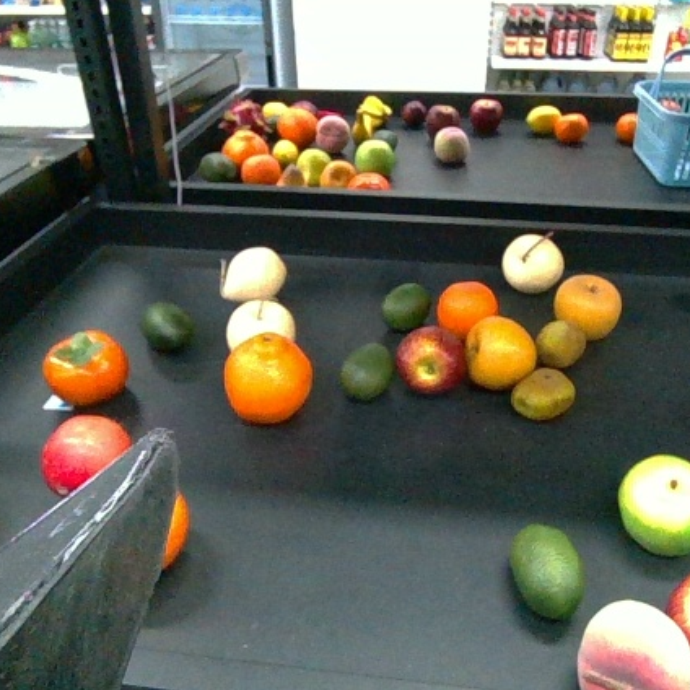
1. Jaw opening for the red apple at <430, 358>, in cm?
8.1
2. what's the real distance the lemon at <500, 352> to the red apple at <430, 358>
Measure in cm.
8.1
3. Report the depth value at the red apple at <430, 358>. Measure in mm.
758
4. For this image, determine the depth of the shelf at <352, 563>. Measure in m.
0.580
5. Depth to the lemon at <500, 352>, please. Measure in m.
0.753
